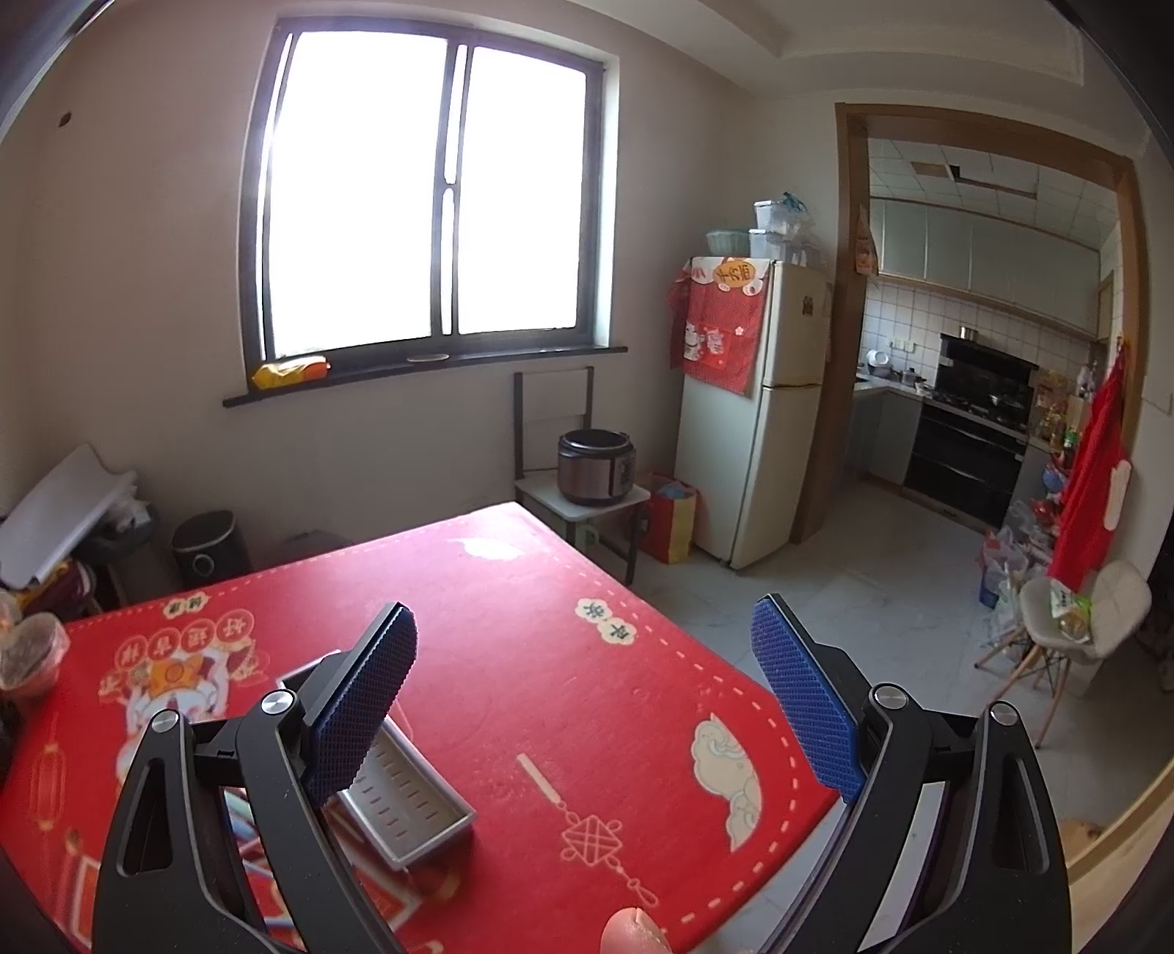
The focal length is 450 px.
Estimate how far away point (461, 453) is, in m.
1.616
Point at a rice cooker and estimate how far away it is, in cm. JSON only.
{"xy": [596, 461], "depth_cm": 150.4}
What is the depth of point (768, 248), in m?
1.485
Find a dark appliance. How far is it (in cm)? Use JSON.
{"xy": [960, 452], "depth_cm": 237.9}
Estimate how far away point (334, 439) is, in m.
1.310
